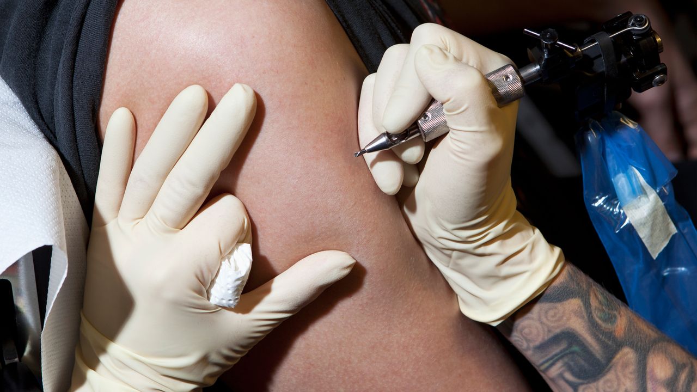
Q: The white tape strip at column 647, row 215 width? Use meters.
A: About 0.023 m
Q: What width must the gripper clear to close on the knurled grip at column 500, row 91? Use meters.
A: About 0.017 m
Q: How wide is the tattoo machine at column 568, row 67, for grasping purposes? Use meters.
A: About 0.053 m
